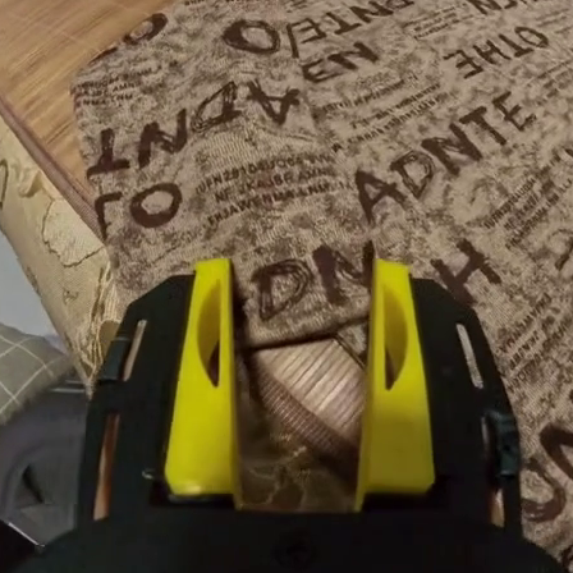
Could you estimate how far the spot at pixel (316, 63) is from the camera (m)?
The camera is 0.269 meters from the spot at pixel (316, 63).
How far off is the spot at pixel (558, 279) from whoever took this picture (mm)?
Somewhere near 197 millimeters.
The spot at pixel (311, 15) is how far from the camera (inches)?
Maybe 11.8 inches.
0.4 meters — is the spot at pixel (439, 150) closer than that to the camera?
yes
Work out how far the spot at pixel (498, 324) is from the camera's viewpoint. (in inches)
7.5 inches or so.
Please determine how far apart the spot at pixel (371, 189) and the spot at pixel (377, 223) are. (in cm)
The distance is about 2.4 centimeters.
